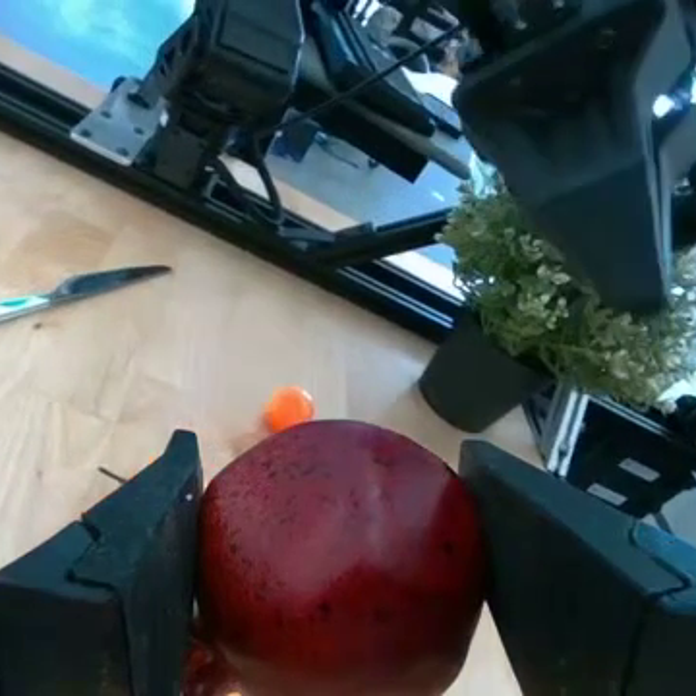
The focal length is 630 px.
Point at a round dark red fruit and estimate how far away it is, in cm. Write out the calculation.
Location: (339, 515)
Endpoints: (200, 558), (482, 558)
Apparent size = 482 - 200 = 282 px
Physical size ~ 4.0 cm
Distance from the camera = focal length * physical size / apparent size = 630 * 4.0 / 282 = 8.9 cm
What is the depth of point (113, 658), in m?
0.063
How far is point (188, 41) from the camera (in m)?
0.447
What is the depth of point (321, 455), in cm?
9.2
